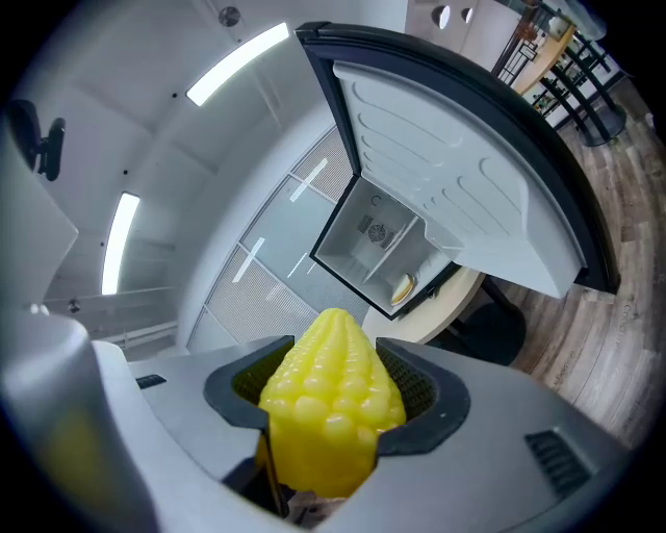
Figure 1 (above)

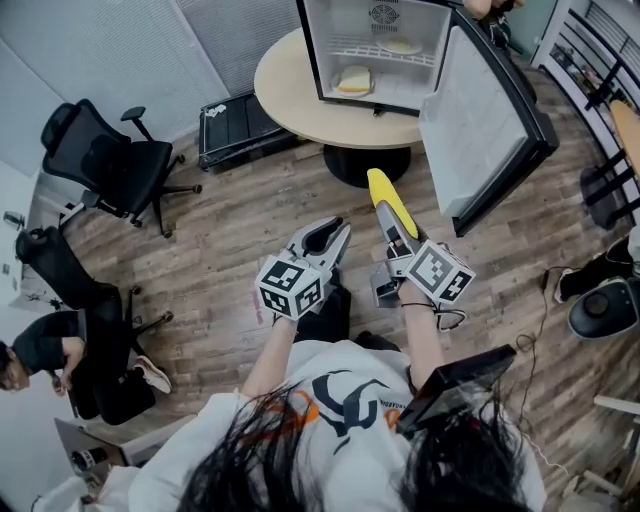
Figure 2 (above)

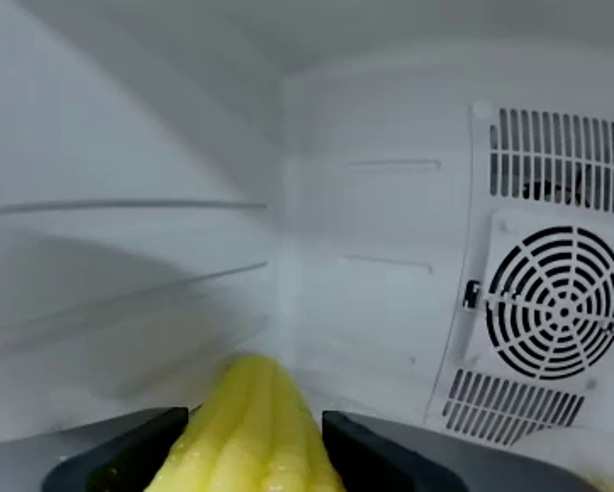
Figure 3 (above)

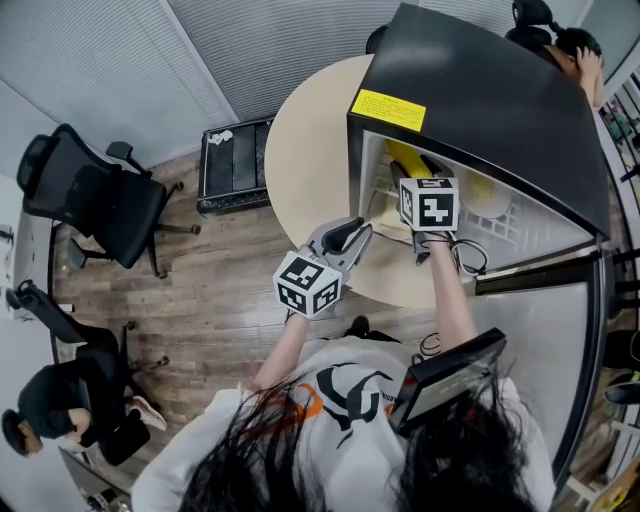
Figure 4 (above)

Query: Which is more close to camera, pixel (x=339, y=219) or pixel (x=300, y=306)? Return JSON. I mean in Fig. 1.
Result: {"result": "pixel (x=339, y=219)"}
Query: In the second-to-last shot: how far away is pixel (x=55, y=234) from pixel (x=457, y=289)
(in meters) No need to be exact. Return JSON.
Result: {"result_m": 0.2}
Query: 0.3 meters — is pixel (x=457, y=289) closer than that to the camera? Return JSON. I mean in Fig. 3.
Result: {"result": true}
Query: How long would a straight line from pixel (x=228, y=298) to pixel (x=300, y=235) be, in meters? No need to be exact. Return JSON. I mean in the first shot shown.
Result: {"result_m": 1.3}
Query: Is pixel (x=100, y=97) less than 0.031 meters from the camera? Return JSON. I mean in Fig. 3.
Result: {"result": false}
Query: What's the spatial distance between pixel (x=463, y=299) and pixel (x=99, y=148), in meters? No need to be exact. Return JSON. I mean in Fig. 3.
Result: {"result_m": 0.2}
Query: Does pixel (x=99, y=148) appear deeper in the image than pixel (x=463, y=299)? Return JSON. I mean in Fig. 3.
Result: {"result": false}
